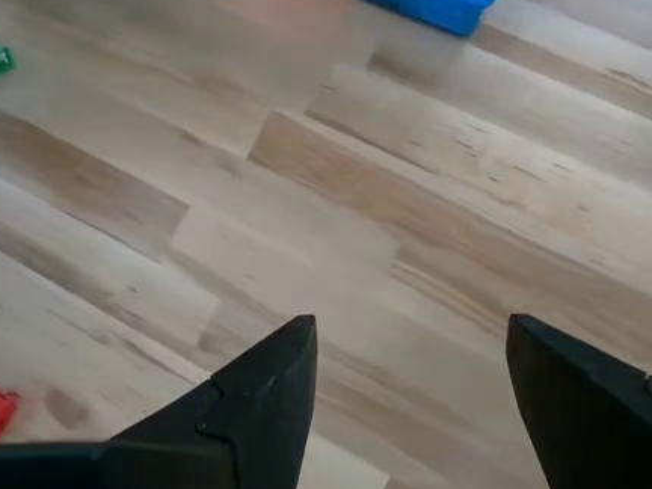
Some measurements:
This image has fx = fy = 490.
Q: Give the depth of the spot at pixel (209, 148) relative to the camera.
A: Around 0.340m.
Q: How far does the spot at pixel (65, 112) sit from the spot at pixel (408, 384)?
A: Around 0.303m.
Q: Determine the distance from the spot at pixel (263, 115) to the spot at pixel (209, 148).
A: Around 0.043m.
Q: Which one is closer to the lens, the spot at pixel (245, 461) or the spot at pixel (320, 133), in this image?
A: The spot at pixel (245, 461).
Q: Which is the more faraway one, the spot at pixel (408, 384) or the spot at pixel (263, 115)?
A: The spot at pixel (263, 115).
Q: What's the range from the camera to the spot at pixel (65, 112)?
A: Around 0.366m.
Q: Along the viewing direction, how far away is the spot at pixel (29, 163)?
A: Around 0.365m.
